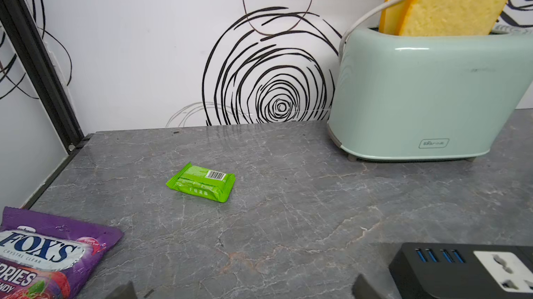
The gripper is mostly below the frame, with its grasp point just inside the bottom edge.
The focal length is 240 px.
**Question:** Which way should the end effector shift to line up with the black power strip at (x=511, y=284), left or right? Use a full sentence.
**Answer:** For alignment with the black power strip, the direction of travel is right.

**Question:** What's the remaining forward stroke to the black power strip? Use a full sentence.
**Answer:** Along the tool axis, the black power strip sits beyond the tool tip by 0.062 m.

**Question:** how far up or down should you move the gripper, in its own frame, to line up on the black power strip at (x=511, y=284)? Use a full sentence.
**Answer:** The up/down offset of the black power strip at (x=511, y=284) from the tool axis, in the gripper's own frame, is 0.076 m down.

